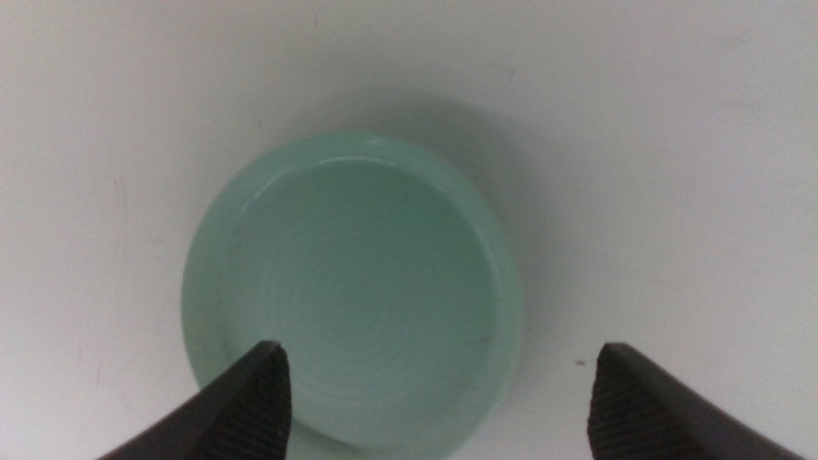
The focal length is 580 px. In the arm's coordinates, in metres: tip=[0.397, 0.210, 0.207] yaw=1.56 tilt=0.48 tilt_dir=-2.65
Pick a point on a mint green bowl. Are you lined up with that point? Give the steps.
Mint green bowl: pixel (350, 261)
Spot straight below the gripper: (506, 320)
Gap right in the picture ≈ -0.079 m
Gap up in the picture ≈ 0.029 m
Picture right, in the arm's axes = (cos(yaw), sin(yaw)) = (cos(1.56), sin(1.56)) = (0.011, 1.000)
Picture up, in the arm's axes = (-sin(yaw), cos(yaw)) = (-1.000, 0.011)
Move = gap right × picture right + gap up × picture up = -0.079 × (0.011, 1.000) + 0.029 × (-1.000, 0.011) = (-0.030, -0.079) m
New position = tip + move = (0.397, 0.210) + (-0.030, -0.079) = (0.367, 0.131) m
Length of the move = √((-0.030)² + (-0.079)²) = 0.085 m
Lined up (within 0.02 m)? 0.085 ≥ 0.02, so no
